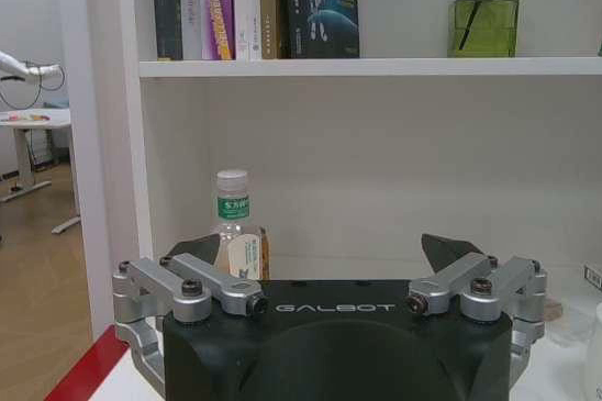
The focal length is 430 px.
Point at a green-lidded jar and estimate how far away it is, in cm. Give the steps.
Pixel: (485, 22)
Edge pixels: (454, 16), (516, 21)
Span in pixels = √((516 - 454)² + (21 - 16)²) = 62 px
Actual span ≈ 9.0 cm
Distance from the camera = focal length × actual span / span in pixels = 430 × 9.0 / 62 = 62.4 cm
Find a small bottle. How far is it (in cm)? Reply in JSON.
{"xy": [243, 258], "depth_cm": 54.9}
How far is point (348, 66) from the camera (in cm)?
47.7
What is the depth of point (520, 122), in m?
0.696
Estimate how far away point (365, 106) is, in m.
0.721
